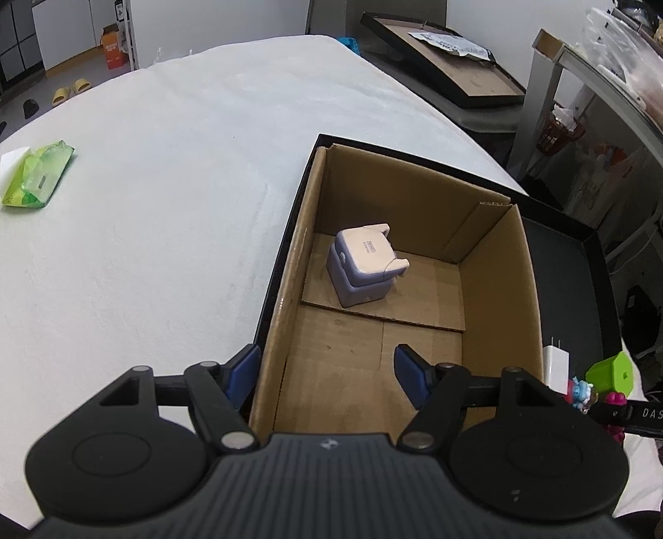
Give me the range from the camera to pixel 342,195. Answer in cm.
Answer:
22.4 cm
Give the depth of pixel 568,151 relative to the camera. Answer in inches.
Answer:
22.2 in
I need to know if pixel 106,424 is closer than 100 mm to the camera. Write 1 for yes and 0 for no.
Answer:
1
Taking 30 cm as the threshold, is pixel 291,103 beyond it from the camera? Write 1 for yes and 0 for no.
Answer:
1
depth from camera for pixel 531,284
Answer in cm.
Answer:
16.4 cm
